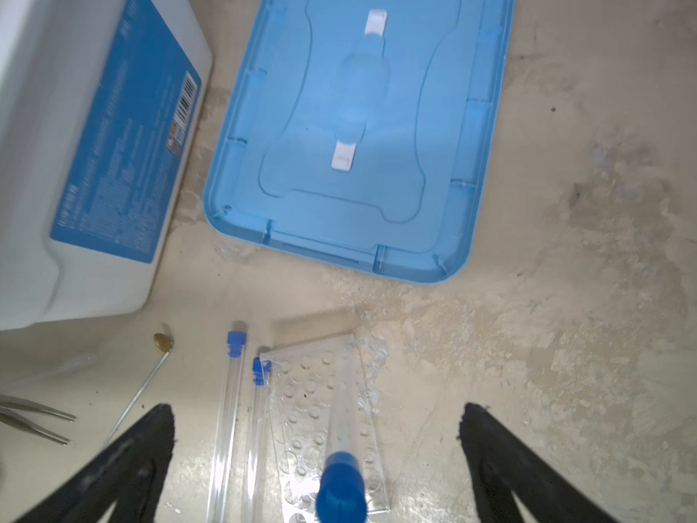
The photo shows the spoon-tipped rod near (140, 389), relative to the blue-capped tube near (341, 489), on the left.
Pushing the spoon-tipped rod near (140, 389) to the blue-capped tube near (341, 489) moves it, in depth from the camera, closer
